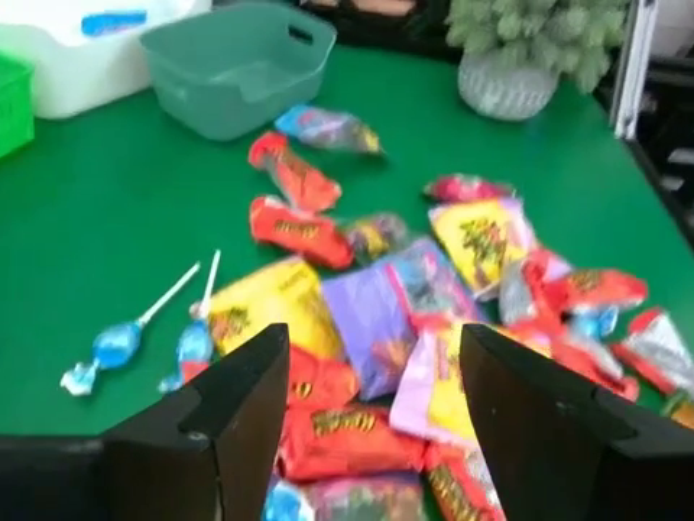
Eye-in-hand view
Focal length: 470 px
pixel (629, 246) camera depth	37.3 cm
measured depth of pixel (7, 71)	31.5 cm
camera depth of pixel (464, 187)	35.7 cm
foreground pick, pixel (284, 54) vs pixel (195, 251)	pixel (195, 251)
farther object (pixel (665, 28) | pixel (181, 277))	pixel (665, 28)
